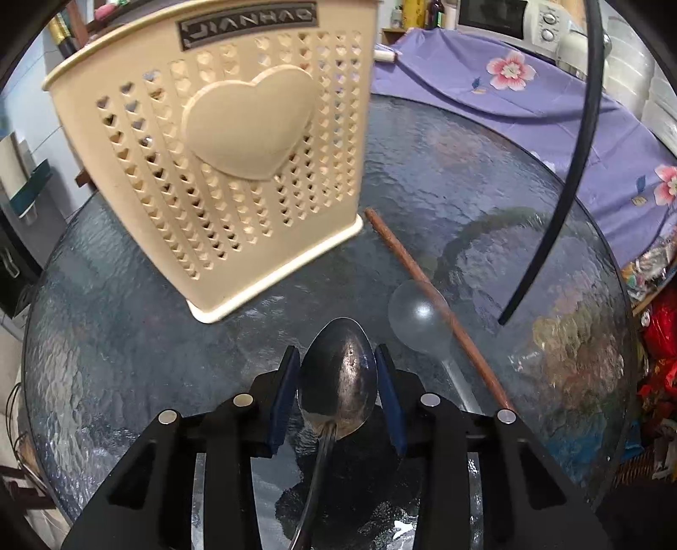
(1) From the camera, how far is the cream plastic utensil holder @ (x=220, y=161), in inches? No need to be exact. Tell me briefly.
Solution: Somewhere near 3 inches.
(2) What distance is the metal spoon @ (x=339, y=381) from the camera at, in inches? No need to be exact. Tell me briefly.
Solution: Around 4 inches.
(3) Estimate the real-world distance between the metal spoon @ (x=339, y=381) and the cream plastic utensil holder @ (x=220, y=161). Measure in inches. No need to be exact. Tell me briefly.
Solution: They're about 4 inches apart.
(4) How far does the brown chopstick @ (x=427, y=288) lie from the point of view of this shot, in inches? No need to be exact. Tell me briefly.
Solution: I'd estimate 6 inches.
(5) If you measured from the camera, would point (x=443, y=199) or point (x=323, y=294) be closer? Tell me briefly.
Solution: Point (x=323, y=294), by the look of it.
(6) I'd like the distance from the camera to point (x=236, y=182). Measure in inches. No need to be exact. Tell me briefly.
Solution: Roughly 4 inches.
